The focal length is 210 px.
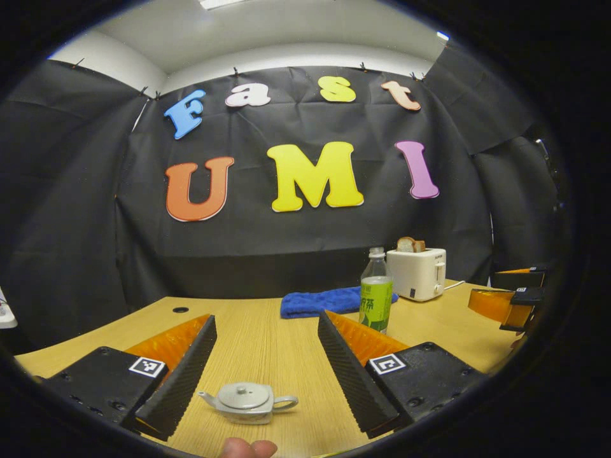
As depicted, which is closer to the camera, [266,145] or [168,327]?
[168,327]

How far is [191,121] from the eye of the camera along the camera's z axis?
68.0 cm

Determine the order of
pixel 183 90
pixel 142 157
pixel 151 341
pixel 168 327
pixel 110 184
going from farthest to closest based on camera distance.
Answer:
pixel 183 90
pixel 142 157
pixel 110 184
pixel 168 327
pixel 151 341

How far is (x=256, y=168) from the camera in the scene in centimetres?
66.7

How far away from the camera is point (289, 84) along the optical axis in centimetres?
72.0

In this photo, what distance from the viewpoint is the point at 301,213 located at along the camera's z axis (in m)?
0.653

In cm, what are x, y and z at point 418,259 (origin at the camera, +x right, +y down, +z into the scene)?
(29.4, 8.5, 45.3)

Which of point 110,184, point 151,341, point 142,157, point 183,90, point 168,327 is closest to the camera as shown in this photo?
point 151,341

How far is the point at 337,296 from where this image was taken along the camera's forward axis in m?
0.541

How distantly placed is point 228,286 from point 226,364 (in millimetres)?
389

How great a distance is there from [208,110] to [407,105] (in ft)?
3.098

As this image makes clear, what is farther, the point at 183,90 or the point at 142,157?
the point at 183,90

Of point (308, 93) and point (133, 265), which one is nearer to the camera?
point (133, 265)

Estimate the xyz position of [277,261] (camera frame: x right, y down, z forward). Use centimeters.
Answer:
(-8.7, 11.8, 62.3)

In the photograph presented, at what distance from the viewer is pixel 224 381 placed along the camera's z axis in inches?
7.57

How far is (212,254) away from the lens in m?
0.604

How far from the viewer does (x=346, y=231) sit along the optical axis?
0.655 m

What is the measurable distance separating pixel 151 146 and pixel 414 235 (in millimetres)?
1166

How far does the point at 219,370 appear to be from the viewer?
8.60 inches

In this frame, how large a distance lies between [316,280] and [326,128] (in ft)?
2.090

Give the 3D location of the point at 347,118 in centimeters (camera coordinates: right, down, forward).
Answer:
(20.0, -50.9, 70.5)

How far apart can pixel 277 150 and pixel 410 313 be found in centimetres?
70.6

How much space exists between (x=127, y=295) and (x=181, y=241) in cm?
38.0
